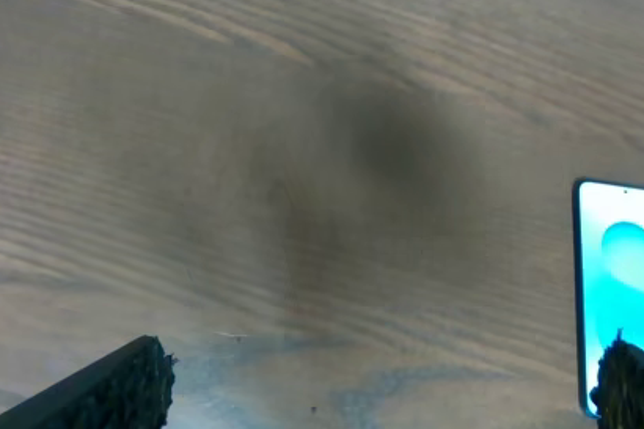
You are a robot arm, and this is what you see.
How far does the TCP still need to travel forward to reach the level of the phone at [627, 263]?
22.4cm
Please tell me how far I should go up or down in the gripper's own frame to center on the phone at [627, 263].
13.1cm down
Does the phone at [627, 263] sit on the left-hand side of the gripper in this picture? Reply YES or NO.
NO
